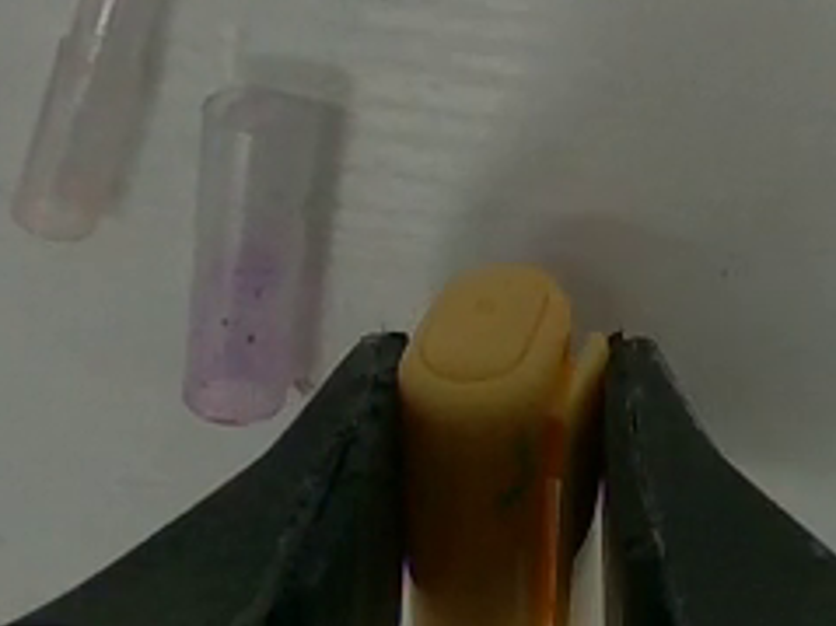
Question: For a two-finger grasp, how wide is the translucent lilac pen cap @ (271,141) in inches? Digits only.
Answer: 0.6

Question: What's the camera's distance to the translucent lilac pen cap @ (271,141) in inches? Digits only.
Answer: 6.2

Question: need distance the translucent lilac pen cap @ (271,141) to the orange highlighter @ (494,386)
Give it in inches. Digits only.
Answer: 2.0

